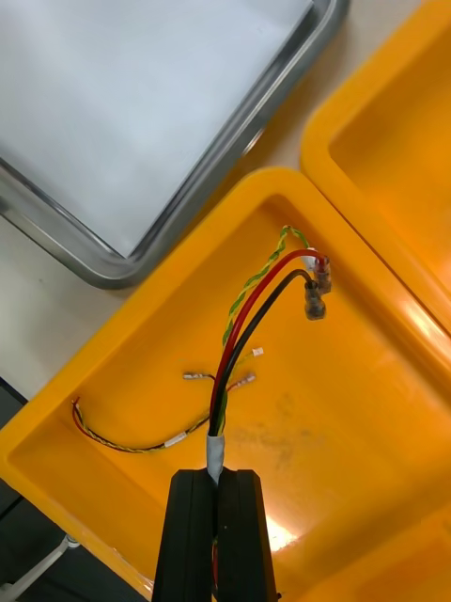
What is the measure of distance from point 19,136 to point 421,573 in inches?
18.52

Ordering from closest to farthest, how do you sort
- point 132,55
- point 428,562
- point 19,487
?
point 132,55 < point 19,487 < point 428,562

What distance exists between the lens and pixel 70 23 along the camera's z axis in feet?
0.816

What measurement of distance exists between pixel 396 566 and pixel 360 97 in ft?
1.223

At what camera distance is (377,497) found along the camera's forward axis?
0.330 m

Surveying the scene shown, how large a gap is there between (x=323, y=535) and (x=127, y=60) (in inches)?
16.94

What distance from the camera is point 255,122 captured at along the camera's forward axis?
0.230 metres

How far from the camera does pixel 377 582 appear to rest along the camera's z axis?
32.5cm

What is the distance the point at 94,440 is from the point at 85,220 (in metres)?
0.199

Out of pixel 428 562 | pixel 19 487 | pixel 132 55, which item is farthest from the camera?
pixel 428 562

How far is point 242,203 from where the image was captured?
0.688ft

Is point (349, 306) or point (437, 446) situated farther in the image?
point (437, 446)

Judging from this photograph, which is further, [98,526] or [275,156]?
[98,526]

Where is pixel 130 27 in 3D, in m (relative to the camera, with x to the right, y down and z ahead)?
(-0.059, -0.183, 0.246)

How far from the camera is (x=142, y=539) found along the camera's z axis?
31.7cm

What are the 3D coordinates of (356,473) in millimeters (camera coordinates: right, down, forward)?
(123, 153, 326)

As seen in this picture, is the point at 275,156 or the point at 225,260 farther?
the point at 225,260

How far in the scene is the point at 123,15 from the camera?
0.803 ft

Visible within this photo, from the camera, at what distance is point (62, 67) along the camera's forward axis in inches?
10.10

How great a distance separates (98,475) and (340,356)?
9.29 inches

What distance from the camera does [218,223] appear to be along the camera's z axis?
214mm

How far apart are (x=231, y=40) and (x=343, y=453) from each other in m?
0.331

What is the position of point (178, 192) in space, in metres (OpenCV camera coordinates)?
(-0.028, -0.079, 0.272)
